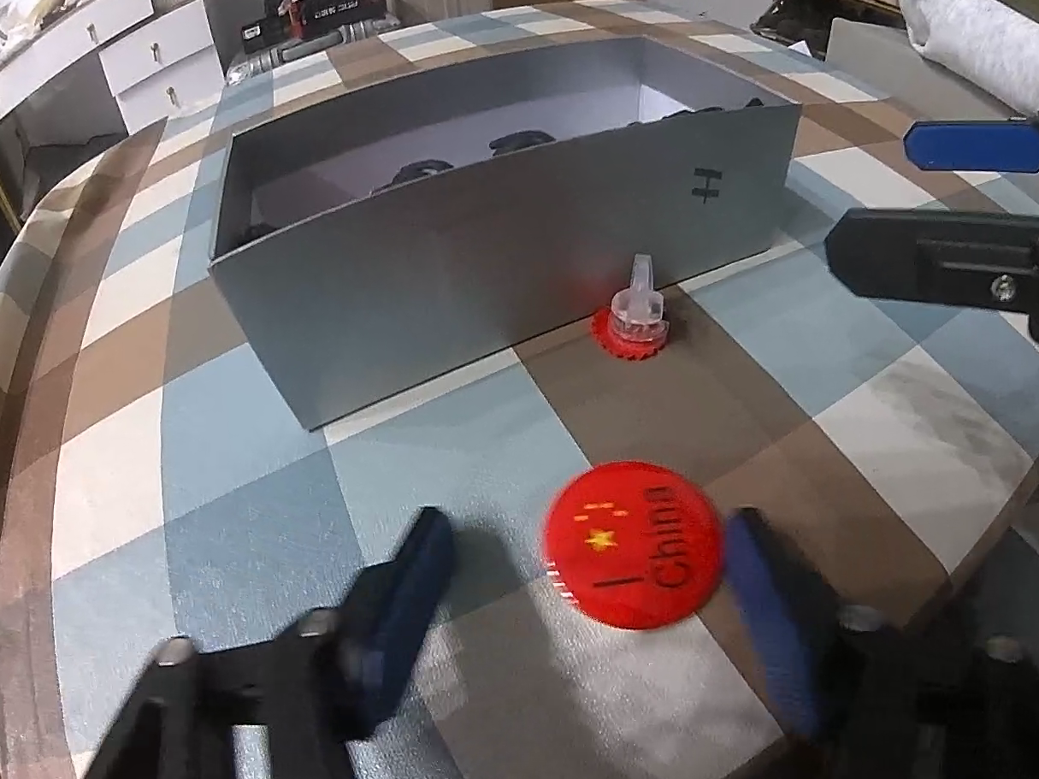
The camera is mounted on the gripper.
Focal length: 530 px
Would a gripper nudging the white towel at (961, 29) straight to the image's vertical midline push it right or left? left
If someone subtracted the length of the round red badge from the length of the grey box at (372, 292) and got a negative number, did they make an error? yes
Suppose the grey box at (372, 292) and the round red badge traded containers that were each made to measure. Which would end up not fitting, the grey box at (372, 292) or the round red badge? the grey box
